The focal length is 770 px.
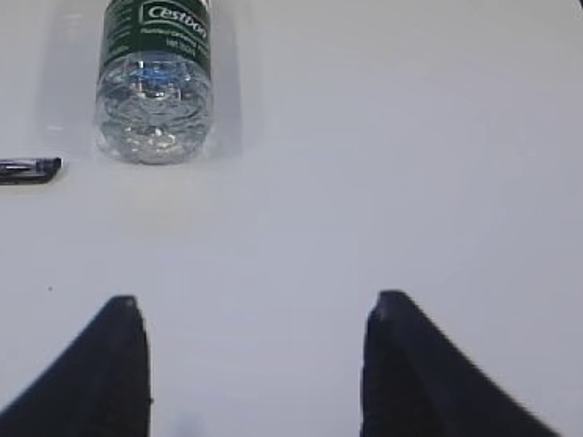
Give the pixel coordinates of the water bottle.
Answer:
(159, 43)

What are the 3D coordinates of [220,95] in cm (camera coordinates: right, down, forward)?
(-4.1, -7.2, 44.6)

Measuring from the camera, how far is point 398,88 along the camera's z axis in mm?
466

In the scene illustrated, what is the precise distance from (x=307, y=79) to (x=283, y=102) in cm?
2.5

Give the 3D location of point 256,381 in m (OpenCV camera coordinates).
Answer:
(-0.016, 0.072, 0.353)

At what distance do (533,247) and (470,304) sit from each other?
52mm

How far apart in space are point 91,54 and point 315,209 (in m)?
0.168

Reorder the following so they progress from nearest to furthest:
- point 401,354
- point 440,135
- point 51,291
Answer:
point 401,354 → point 51,291 → point 440,135

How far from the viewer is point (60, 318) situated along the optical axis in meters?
0.357

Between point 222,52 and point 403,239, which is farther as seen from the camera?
point 222,52

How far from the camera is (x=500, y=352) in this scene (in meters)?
0.375

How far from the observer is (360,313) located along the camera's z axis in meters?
0.377

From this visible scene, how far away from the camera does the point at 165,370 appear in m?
0.350

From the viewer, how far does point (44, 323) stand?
1.164 ft

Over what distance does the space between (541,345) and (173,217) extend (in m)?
0.189

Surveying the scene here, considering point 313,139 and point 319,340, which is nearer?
point 319,340

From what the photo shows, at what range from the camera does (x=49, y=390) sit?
89 mm

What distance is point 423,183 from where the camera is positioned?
1.402 feet
